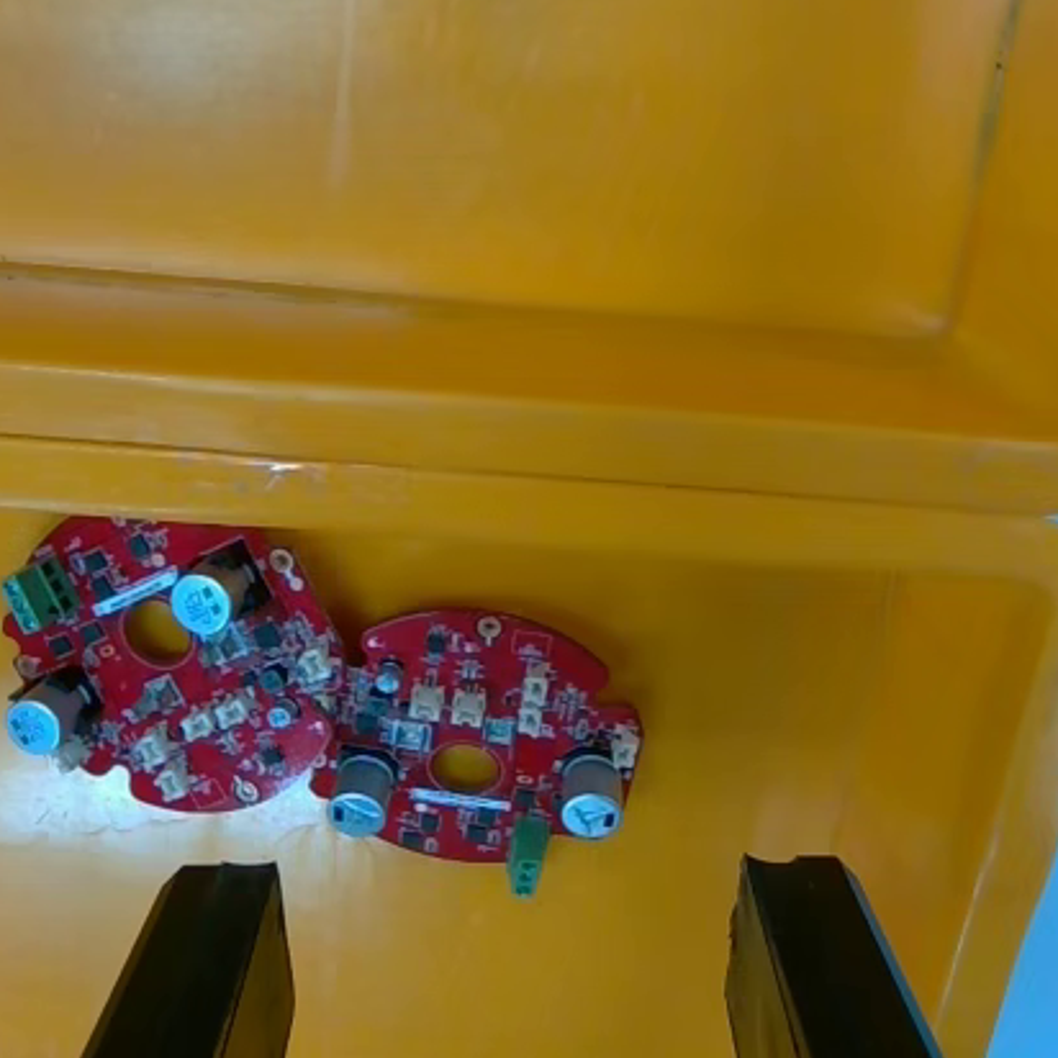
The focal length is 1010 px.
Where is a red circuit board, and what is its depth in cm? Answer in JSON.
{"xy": [258, 707], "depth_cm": 26.7}
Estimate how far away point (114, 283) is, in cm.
24.1
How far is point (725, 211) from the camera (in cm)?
24.4
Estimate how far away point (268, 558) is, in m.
0.25
